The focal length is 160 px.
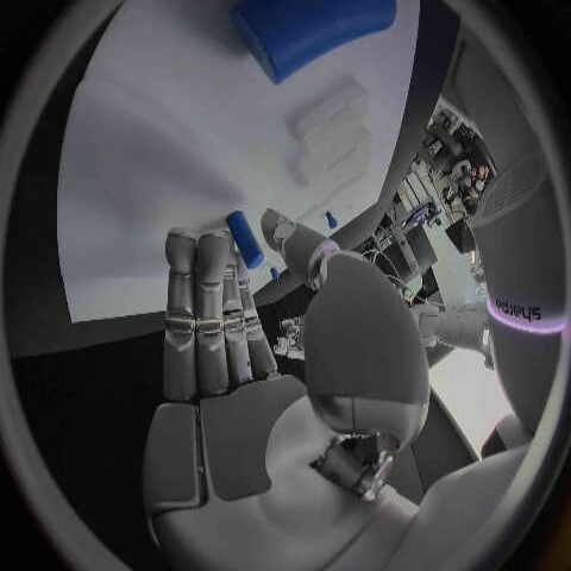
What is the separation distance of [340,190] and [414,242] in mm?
1399

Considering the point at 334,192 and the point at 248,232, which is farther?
the point at 334,192

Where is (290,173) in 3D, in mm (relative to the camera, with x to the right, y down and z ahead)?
(8, -79, 127)

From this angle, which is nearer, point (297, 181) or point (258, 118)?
point (258, 118)

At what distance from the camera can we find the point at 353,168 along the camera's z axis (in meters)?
0.156

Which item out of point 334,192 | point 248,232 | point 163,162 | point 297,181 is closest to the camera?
point 163,162

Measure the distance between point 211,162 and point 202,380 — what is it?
0.333ft

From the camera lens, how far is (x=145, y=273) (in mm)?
123

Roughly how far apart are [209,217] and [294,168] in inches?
3.08

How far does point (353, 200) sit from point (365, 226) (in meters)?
0.258

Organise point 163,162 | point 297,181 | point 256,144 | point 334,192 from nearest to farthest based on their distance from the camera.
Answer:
point 163,162
point 256,144
point 297,181
point 334,192

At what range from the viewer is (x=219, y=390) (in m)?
0.077

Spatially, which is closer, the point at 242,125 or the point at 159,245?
the point at 242,125

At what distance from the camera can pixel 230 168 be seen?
91mm

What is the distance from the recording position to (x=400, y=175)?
235mm

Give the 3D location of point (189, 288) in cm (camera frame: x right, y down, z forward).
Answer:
(-5.1, 0.2, 7.9)

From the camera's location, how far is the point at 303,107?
0.079m

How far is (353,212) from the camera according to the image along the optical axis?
11.20 inches

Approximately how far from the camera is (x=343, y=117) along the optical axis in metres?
0.093

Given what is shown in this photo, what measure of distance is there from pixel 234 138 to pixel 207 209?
48mm

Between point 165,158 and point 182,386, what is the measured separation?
0.318 feet

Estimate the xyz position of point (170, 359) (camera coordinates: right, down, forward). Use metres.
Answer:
(-0.058, 0.031, 0.068)

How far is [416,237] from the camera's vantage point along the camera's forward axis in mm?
1061
